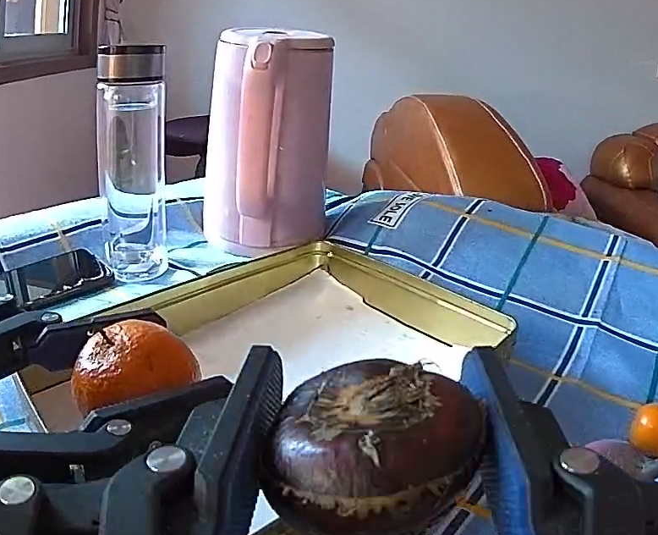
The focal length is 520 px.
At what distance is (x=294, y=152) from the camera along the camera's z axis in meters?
0.499

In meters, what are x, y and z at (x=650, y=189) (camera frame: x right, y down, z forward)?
(1.557, -0.357, 2.153)

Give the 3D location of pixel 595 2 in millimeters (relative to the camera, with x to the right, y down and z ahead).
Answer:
(1386, -1374, 2196)

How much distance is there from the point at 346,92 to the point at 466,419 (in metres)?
2.534

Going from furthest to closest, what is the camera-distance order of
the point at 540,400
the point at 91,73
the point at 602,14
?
the point at 602,14
the point at 91,73
the point at 540,400

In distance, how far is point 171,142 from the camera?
80.00 inches

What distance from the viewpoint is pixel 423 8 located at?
227.0 centimetres

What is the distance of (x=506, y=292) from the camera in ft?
1.509

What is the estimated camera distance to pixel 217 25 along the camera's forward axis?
233.3cm

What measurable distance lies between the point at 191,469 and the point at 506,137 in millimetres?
1473

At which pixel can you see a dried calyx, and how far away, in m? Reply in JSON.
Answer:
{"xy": [375, 448], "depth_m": 0.080}

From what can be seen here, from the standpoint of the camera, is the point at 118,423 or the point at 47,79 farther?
the point at 47,79

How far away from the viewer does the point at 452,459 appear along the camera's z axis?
0.081 metres

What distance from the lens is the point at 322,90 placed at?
499 millimetres

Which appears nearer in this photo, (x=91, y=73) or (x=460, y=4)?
(x=91, y=73)

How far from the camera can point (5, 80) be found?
4.513ft

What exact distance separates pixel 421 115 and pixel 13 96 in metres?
1.362

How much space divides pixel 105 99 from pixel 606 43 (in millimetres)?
2707
